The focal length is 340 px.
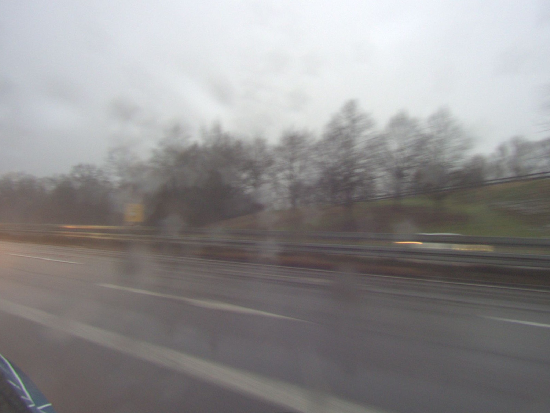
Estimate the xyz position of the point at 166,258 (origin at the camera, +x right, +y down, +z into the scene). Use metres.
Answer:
(-4.64, 2.20, 14.99)

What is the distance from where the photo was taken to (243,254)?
1369 centimetres

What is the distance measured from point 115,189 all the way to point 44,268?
38.4 meters

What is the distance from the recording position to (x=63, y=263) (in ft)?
40.5

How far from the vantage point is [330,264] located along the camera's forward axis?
37.3 ft

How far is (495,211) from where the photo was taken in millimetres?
37829

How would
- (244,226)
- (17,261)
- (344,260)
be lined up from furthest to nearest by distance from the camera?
(244,226)
(17,261)
(344,260)

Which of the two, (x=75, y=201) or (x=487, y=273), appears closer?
(x=487, y=273)

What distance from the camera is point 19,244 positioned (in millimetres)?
23455

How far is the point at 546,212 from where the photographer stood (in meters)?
31.4

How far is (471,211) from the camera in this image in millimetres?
40263

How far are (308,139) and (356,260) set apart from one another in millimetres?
49183

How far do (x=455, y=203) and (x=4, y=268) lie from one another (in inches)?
1939

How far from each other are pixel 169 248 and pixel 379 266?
10.7 m

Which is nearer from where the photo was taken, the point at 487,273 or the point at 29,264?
the point at 487,273

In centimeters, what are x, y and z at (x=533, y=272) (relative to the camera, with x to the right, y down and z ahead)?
(706, 174, 910)

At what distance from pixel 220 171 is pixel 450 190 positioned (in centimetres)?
2801

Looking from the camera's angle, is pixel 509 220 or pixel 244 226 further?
pixel 244 226

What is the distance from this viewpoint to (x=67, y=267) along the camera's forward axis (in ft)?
36.5

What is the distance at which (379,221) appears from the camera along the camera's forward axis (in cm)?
4090

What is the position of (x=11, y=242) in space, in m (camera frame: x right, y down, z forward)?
(-18.48, 2.45, 24.85)

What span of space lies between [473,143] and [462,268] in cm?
2906

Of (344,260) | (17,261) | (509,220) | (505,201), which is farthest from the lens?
(505,201)
